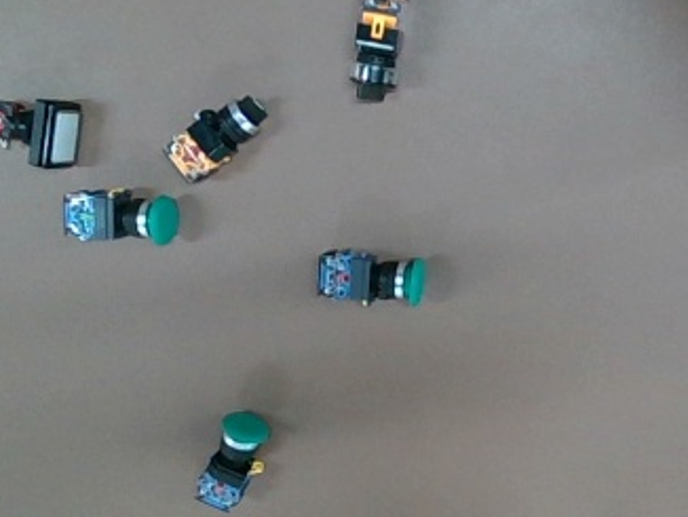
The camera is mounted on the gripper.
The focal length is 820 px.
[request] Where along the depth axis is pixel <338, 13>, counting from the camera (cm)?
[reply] 61.6
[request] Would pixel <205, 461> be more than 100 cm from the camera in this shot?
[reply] no
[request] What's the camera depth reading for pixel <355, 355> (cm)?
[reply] 66.5
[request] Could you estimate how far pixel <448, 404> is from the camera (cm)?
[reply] 65.8
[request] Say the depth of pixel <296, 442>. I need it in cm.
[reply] 69.0
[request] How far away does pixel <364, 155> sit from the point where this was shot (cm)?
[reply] 63.3
